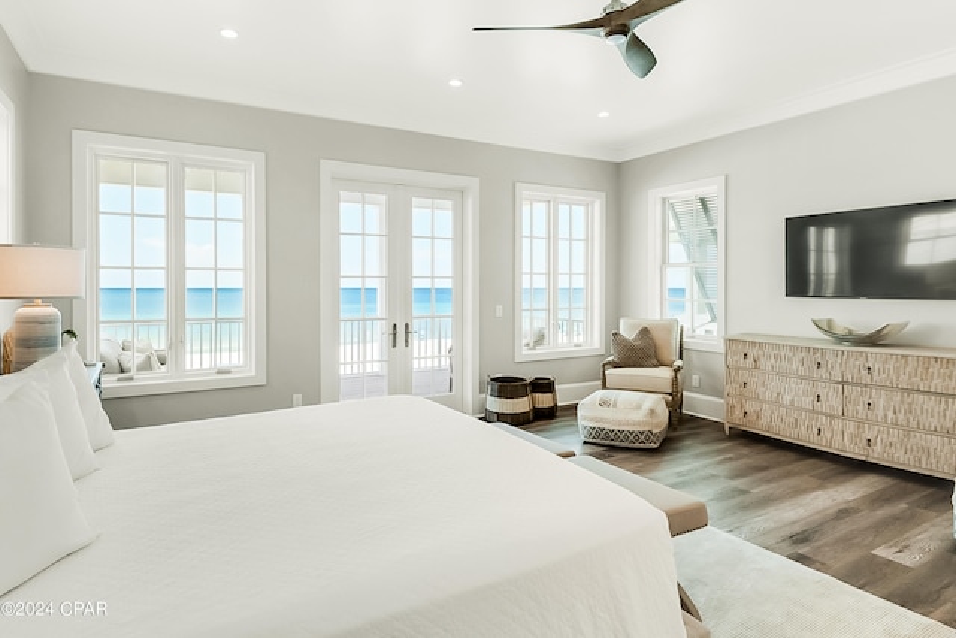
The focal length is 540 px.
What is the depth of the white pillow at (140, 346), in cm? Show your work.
Edges: (121, 346), (153, 346)
Physical span ≈ 23.4 cm
Span in the image = 153 − 121 = 32 px
Distance = focal length × physical span / span in the image = 540 × 23.4 / 32 = 394.9 cm
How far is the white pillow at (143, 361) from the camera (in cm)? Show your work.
Edges: (120, 365), (162, 365)
Physical span ≈ 31.1 cm
Span in the image = 162 − 120 = 42 px
Distance = focal length × physical span / span in the image = 540 × 31.1 / 42 = 399.9 cm
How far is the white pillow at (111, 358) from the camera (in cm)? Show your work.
Edges: (110, 338), (110, 374)
Physical span ≈ 25.8 cm
Span in the image = 374 − 338 = 36 px
Distance = focal length × physical span / span in the image = 540 × 25.8 / 36 = 387.0 cm
